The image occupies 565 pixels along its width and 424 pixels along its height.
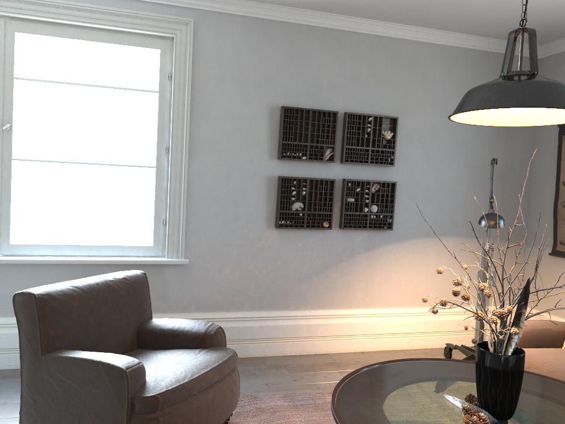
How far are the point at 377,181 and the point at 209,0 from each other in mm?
1915

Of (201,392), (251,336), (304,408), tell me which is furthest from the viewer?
(251,336)

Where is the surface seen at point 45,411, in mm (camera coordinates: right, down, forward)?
(-1118, 956, 2309)

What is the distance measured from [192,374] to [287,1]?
2723mm

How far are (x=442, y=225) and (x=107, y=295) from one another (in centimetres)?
290

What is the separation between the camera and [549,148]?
14.3 ft

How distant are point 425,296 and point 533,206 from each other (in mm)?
1340

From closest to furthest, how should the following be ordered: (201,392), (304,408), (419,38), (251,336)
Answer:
(201,392) → (304,408) → (251,336) → (419,38)

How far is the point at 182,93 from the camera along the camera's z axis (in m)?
3.64

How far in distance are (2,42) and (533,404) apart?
3784 mm

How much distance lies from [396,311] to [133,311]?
233cm

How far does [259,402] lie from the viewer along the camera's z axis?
9.78ft

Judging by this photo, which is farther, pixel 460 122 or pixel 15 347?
pixel 15 347

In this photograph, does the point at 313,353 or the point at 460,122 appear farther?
the point at 313,353

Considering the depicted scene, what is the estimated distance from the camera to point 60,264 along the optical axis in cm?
349

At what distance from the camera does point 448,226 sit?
434 cm

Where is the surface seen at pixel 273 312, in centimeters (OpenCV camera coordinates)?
(-7, 84, 393)

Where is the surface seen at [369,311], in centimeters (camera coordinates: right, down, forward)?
(74, 87, 417)

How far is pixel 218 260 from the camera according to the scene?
3801 millimetres

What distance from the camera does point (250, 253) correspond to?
387 centimetres

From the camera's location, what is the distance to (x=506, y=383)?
6.14ft

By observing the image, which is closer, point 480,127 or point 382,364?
point 382,364

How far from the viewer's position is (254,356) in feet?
12.7
